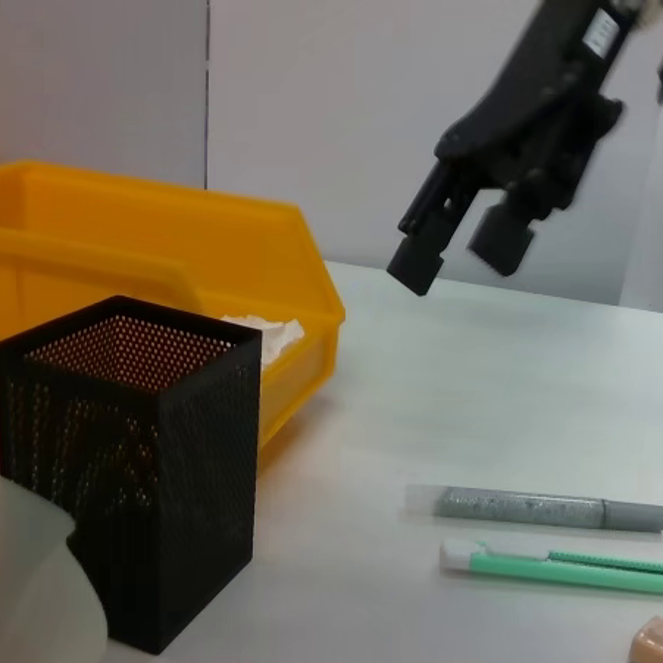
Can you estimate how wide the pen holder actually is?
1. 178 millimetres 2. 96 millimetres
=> 2
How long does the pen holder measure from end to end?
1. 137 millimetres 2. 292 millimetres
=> 1
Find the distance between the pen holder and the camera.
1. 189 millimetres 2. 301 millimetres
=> 2
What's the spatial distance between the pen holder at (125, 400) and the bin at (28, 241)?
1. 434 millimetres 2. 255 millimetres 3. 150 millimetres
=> 3
